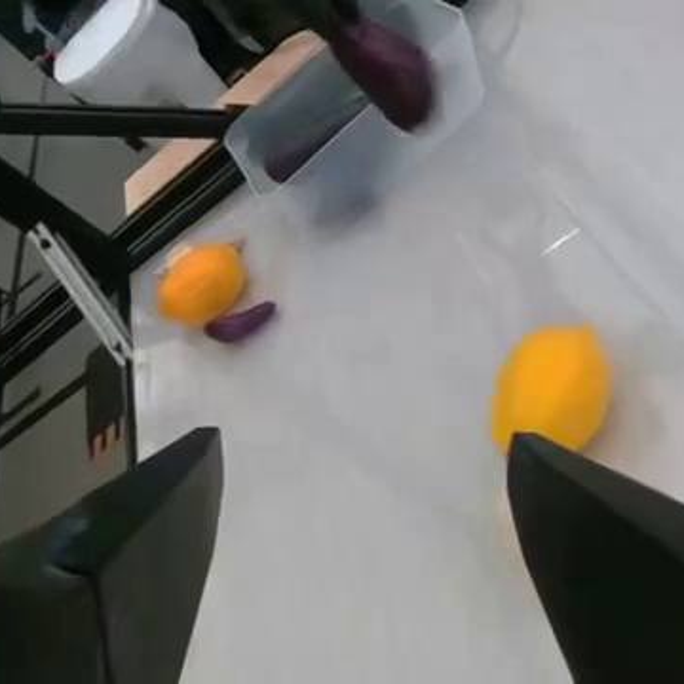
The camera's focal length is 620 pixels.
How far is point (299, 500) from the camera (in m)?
0.379
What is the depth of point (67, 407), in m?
2.179
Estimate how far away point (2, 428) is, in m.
2.395
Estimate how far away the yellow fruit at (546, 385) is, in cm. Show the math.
Physical span ≈ 5.1 cm
Endpoints: (495, 383), (611, 389)
Apparent span = √((611 − 495)² + (389 − 383)²) = 116 px
Distance = focal length × physical span / apparent span = 620 × 5.1 / 116 = 27.3 cm
